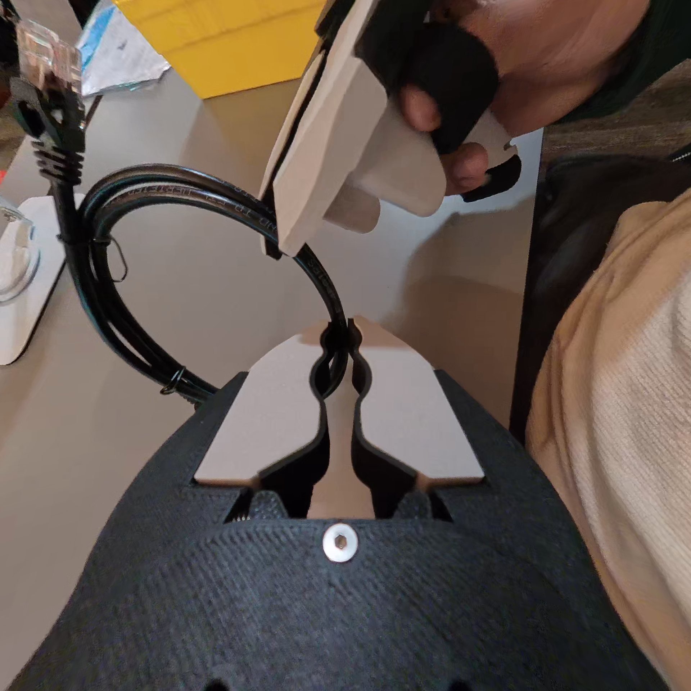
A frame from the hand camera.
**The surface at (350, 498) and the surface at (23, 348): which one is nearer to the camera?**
the surface at (350, 498)

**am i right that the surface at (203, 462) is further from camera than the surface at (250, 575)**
yes

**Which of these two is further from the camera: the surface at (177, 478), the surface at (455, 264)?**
the surface at (455, 264)

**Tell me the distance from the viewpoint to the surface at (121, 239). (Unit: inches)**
12.8 inches

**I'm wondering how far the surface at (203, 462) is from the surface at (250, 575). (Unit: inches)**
1.2 inches

